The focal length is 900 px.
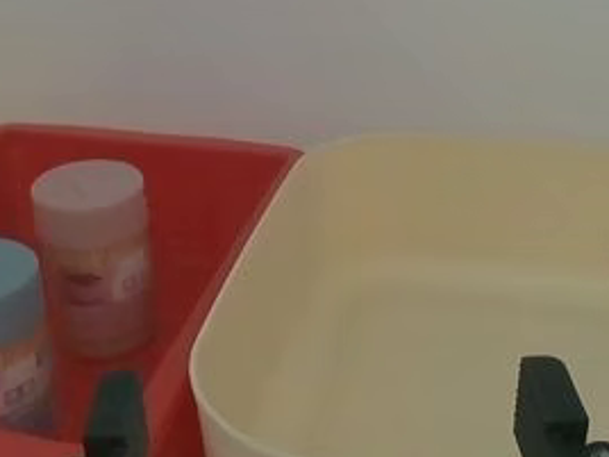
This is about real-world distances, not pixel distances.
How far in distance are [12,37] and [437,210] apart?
27.9cm

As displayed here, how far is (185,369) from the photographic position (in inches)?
11.73

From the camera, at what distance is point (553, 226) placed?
1.532ft

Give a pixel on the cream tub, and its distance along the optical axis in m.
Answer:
[585,328], 0.444 m

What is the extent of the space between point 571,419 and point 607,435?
24.3 cm

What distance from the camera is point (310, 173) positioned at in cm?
43.8

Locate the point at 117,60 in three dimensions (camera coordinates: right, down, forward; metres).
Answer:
(-0.113, -0.101, 0.535)

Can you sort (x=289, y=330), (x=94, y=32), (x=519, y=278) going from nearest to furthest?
(x=289, y=330) → (x=519, y=278) → (x=94, y=32)

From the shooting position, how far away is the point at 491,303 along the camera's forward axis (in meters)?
0.463

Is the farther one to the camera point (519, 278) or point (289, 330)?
point (519, 278)

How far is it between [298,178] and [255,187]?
0.047 m

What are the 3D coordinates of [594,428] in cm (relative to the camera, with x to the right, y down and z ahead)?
(12.1, 8.3, 38.1)

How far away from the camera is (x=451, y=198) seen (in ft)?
1.547

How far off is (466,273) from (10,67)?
0.306 m

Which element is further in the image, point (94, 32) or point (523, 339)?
point (94, 32)

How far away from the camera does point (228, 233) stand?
0.481 m

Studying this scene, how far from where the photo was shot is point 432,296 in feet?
1.539

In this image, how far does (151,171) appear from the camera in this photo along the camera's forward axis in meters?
0.477
